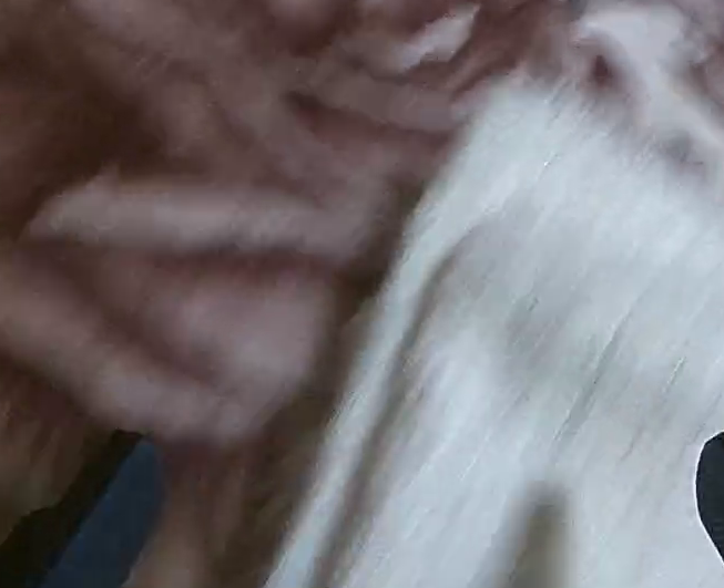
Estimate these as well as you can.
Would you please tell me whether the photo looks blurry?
Yes, much of the photo looks blurry.

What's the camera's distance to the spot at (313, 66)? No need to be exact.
0.29 meters

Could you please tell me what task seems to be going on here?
It looks like soft, cloth-like items are being handled, though the blur makes the exact task unclear.

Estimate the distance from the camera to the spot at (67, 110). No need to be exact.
0.23 meters

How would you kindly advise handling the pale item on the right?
Grip an edge gently and lift slowly.

